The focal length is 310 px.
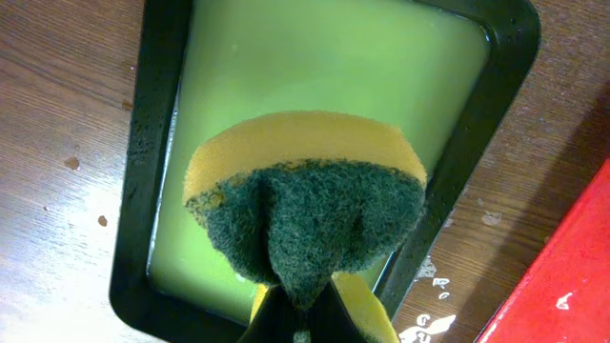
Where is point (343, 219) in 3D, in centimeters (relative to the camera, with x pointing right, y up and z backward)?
(0.8, -1.0, -6.9)

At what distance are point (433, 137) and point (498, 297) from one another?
0.129m

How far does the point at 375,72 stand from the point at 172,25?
0.407ft

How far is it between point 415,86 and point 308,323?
0.157 m

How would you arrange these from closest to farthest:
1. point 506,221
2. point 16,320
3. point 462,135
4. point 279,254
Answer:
point 279,254 < point 462,135 < point 506,221 < point 16,320

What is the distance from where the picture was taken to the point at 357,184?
0.215ft

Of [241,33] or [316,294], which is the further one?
[241,33]

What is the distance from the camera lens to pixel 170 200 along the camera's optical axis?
0.234 meters

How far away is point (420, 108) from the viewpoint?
0.622 feet

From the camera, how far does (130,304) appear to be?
23.6 cm

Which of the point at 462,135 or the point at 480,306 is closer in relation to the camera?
the point at 462,135

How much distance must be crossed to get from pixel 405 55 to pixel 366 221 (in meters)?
0.144

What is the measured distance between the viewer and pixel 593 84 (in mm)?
174

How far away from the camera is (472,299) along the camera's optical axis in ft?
0.733

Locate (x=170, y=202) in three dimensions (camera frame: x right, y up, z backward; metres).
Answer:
(-0.103, -0.023, -0.234)

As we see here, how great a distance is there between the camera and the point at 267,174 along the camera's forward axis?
63 millimetres

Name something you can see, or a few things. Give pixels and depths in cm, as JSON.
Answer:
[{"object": "green tray", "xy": [152, 143], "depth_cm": 20.4}]

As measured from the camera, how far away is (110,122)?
9.08 inches
